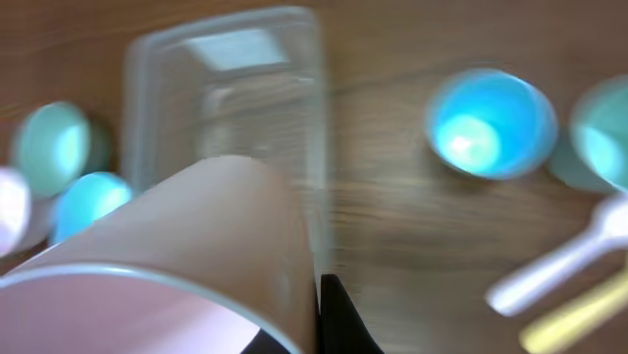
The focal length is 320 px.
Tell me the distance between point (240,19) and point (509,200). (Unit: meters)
0.296 meters

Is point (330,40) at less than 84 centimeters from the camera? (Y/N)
Y

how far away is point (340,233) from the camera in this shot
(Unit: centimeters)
33.7 centimeters

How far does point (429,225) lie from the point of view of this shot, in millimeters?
314 millimeters

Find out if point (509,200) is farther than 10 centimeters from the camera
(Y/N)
Y

